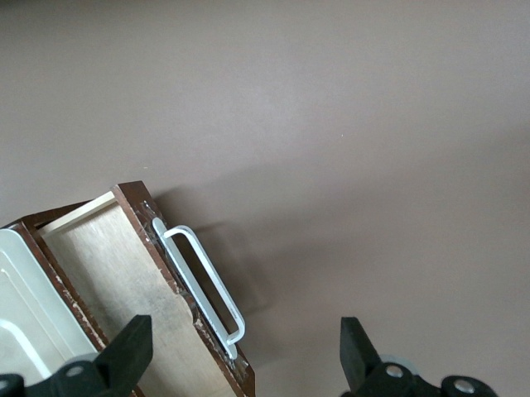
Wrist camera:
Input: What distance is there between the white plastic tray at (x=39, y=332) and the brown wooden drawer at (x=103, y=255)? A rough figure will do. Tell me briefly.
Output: 4 inches or so.
